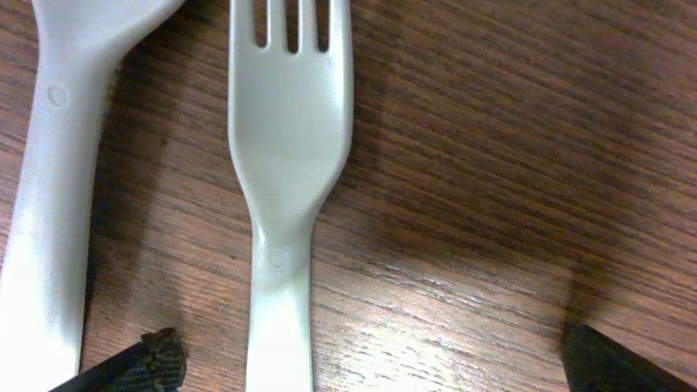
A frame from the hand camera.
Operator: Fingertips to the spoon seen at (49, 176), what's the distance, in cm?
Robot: approximately 7.9 centimetres
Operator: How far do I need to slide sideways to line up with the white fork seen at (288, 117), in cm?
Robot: 1.5 centimetres to the left
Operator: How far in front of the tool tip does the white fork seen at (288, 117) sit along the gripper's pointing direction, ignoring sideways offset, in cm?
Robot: approximately 0.6 centimetres
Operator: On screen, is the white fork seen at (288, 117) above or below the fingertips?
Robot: above
